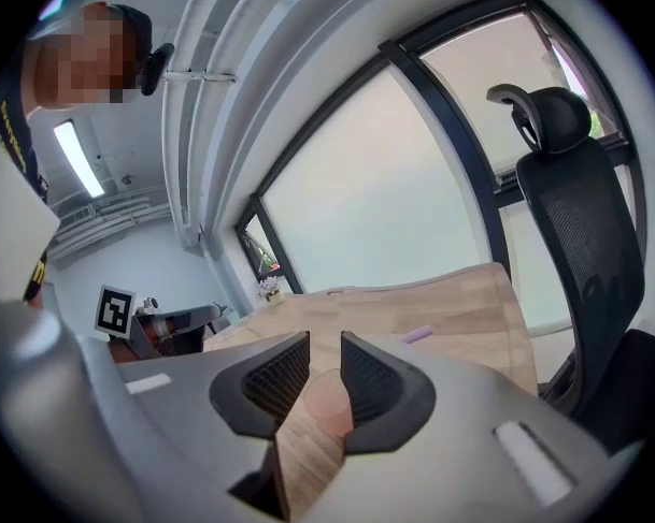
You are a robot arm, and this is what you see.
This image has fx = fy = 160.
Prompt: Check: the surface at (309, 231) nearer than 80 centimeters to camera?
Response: nope

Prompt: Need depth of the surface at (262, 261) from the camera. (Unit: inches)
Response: about 95.0 inches

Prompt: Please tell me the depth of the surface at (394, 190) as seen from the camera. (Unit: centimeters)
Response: about 79.8 centimeters

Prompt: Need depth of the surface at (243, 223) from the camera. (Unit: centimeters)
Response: about 205.2 centimeters

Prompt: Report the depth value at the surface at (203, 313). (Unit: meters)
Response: about 0.216 meters

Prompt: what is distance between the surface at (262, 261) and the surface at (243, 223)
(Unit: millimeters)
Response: about 650 millimeters

